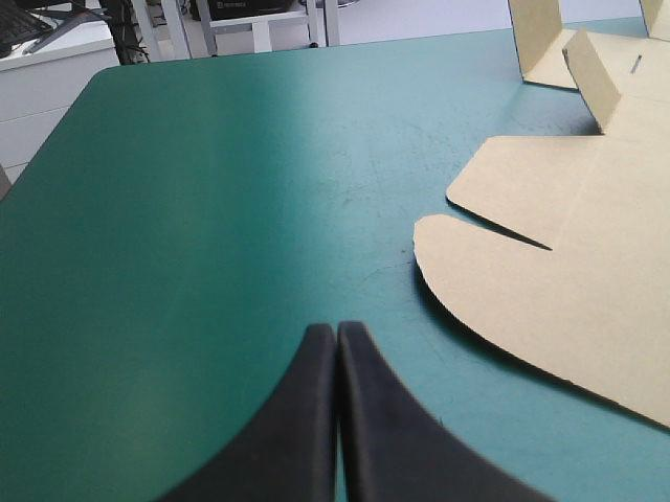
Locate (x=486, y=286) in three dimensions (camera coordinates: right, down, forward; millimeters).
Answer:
(108, 43, 362)

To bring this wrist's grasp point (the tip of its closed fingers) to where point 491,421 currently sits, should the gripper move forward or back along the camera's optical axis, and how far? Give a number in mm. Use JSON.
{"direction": "forward", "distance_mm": 166}

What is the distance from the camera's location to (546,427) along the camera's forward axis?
0.281 m

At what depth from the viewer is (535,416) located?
28.6cm

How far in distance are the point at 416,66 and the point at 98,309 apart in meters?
0.472

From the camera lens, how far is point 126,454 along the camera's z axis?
28.9 centimetres

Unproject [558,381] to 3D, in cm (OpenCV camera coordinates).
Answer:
(13.1, 9.0, 30.2)

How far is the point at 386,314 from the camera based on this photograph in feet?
1.148

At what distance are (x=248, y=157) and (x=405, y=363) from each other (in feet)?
0.934

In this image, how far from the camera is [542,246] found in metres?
0.390

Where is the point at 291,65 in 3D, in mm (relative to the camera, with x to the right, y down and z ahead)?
(-52, -214, 692)

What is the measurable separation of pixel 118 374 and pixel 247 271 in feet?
0.368

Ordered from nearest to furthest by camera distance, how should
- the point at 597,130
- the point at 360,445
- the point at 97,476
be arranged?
the point at 360,445
the point at 97,476
the point at 597,130

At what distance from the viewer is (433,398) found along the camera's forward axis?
0.981 ft

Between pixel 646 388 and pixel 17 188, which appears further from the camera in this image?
pixel 17 188

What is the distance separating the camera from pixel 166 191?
48.5 cm

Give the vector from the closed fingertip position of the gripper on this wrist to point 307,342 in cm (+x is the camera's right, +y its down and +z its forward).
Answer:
(-0.6, -0.8, -1.5)

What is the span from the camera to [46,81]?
64.15 inches

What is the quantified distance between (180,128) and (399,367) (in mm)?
391

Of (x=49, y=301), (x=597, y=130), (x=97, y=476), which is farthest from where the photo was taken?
(x=597, y=130)

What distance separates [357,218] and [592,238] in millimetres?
178

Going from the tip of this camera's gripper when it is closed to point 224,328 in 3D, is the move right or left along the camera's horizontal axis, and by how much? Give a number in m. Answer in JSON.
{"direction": "left", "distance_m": 0.074}

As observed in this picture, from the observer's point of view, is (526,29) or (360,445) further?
(526,29)

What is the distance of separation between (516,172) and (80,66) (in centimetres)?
157.4

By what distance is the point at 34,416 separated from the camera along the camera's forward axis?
1.024 feet

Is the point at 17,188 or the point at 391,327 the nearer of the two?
the point at 391,327

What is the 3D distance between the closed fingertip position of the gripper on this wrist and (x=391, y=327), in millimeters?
227
